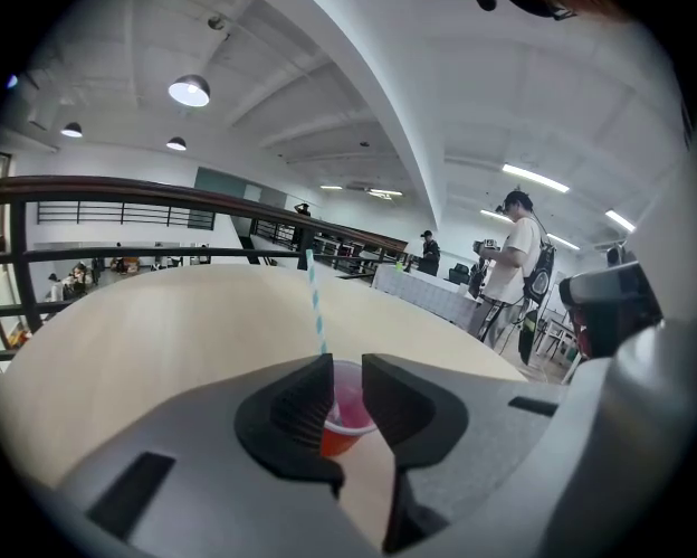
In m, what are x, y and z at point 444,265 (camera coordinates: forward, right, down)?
(5.600, 3.452, -0.478)

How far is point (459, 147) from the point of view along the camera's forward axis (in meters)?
2.670

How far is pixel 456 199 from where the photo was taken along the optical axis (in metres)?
4.845

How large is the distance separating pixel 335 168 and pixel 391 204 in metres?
2.433

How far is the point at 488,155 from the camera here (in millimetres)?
2473

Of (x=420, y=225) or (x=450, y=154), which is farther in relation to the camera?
(x=420, y=225)

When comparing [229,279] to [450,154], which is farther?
[450,154]

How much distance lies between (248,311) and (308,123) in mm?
4901

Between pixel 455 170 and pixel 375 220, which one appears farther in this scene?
pixel 375 220

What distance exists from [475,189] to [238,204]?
19.125 ft

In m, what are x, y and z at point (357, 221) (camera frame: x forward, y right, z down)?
(6.252, 0.361, -2.188)

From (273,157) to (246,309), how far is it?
22.805 ft

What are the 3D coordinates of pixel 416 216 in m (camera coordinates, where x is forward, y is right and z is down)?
(5.452, 2.363, -2.192)

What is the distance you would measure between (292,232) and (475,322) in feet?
18.516

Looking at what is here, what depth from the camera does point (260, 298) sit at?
39.4 centimetres

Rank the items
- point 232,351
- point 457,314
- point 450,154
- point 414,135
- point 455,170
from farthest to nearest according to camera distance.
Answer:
point 455,170 → point 450,154 → point 414,135 → point 457,314 → point 232,351

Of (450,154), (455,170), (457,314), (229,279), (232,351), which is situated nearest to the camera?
(232,351)

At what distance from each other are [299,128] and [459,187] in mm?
4858

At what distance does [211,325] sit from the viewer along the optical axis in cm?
24.5

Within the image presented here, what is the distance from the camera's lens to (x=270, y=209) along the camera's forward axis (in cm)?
72.0

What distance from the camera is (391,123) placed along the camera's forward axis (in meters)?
1.229

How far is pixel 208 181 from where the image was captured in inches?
156.03

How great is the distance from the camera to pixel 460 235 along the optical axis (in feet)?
17.067
